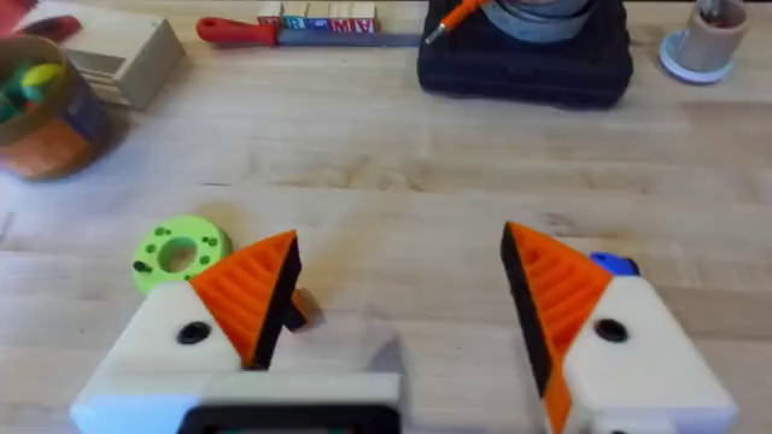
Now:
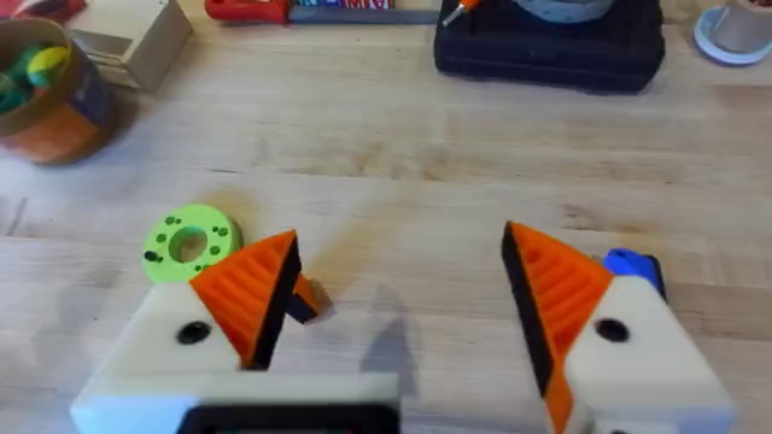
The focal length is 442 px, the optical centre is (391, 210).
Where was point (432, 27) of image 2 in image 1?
[415, 48]
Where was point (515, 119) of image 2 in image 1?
[496, 134]
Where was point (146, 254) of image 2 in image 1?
[135, 264]
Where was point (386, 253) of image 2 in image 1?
[374, 262]
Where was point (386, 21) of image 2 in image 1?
[371, 43]
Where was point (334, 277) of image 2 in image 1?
[323, 286]
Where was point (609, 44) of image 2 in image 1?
[582, 62]
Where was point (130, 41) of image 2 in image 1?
[123, 60]
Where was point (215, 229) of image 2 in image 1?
[205, 239]
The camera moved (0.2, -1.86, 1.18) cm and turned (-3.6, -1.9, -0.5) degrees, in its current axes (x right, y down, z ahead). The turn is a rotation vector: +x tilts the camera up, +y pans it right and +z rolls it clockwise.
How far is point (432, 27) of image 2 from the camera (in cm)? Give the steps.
Same point in image 1: (415, 48)
Lens distortion: small
Corrected for the turn = (415, 48) rotated by (3.6, 1.9, 0.5) degrees = (432, 16)
Shift in y = 16 - 27 = -11 px
Pixels from centre = 16 - 210 = -194 px
Depth = (focal length · move down - pixels from centre · move ahead) / shift = (442 · (-1.86) - (-194) · 1.18) / (-11) = (-822.12 - (-228.92)) / (-11) = -593.2 / (-11) = 53.9 cm
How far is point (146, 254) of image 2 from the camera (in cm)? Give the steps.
Same point in image 1: (135, 264)
Lens distortion: small
Corrected for the turn = (135, 264) rotated by (3.6, 1.9, 0.5) degrees = (155, 233)
Shift in y = 233 - 254 = -21 px
Pixels from centre = 233 - 210 = 23 px
Depth = (focal length · move down - pixels from centre · move ahead) / shift = (442 · (-1.86) - 23 · 1.18) / (-21) = (-822.12 - 27.14) / (-21) = -849.26 / (-21) = 40.4 cm
